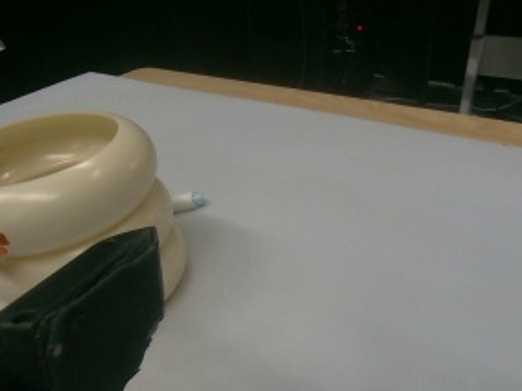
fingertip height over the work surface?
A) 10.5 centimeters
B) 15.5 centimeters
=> A
